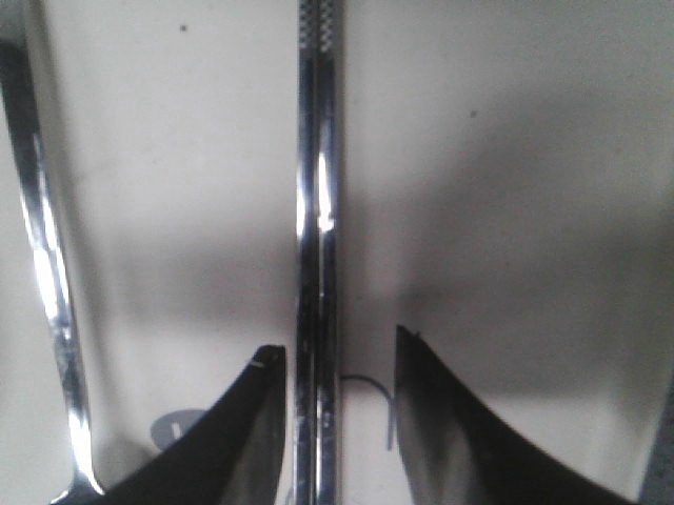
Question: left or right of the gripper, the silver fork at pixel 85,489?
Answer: left

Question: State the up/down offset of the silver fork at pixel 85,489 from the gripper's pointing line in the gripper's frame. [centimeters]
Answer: down 4.7

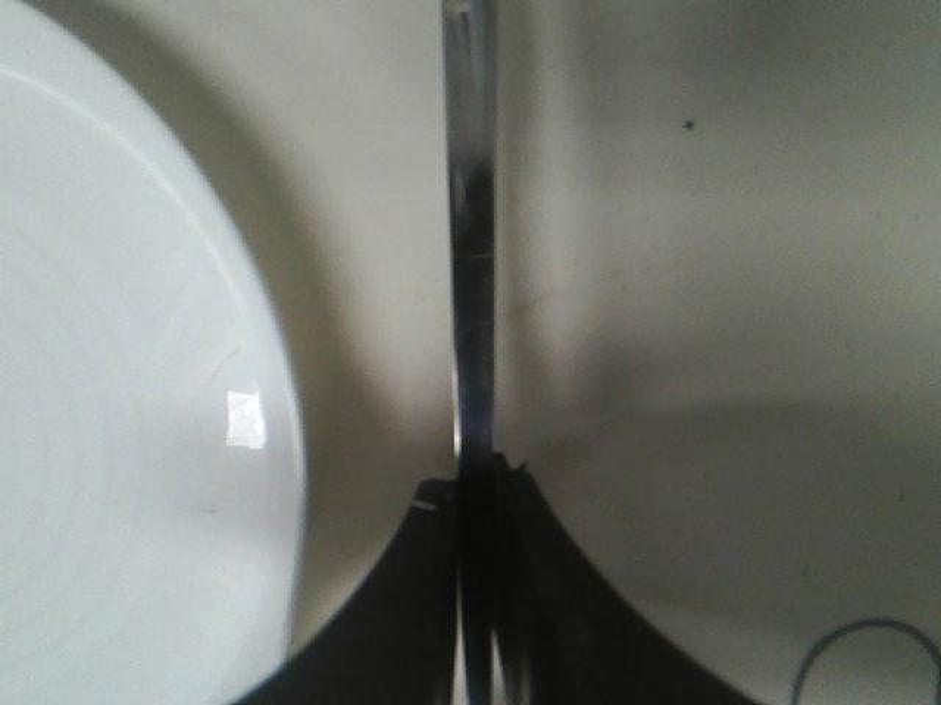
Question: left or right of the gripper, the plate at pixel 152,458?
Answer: left

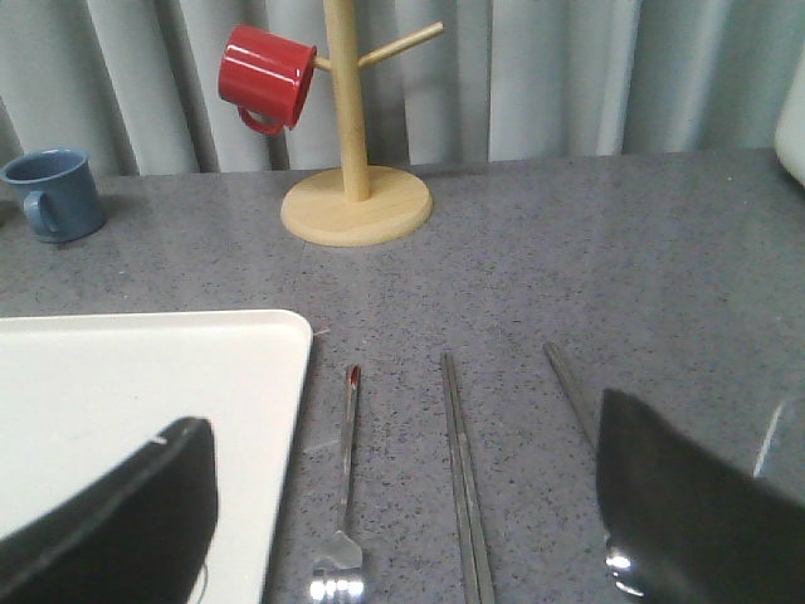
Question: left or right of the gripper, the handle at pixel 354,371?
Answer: left

